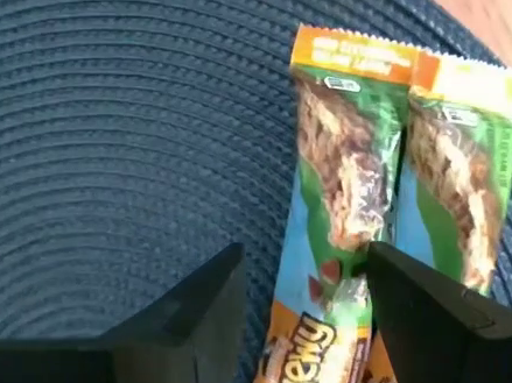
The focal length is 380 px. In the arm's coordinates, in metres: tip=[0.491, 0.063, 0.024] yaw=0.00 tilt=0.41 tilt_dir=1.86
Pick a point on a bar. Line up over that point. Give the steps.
Bar: at (341, 215)
Spot straight below the gripper: (308, 254)
Gap right in the picture ≈ 0.010 m
Gap up in the picture ≈ 0.011 m
Picture right, in the arm's axes = (cos(yaw), sin(yaw)) = (cos(0.00), sin(0.00)) = (1.000, 0.000)
Picture up, in the arm's axes = (-sin(yaw), cos(yaw)) = (0.000, 1.000)
Move = gap right × picture right + gap up × picture up = 0.010 × (1.000, 0.000) + 0.011 × (0.000, 1.000) = (0.010, 0.011) m
Target = tip + move = (0.491, 0.063) + (0.010, 0.011) = (0.501, 0.074) m
Distance to move = √(0.010² + 0.011²) = 0.015 m
Lined up already (within 0.02 m)? 0.015 < 0.02, so yes
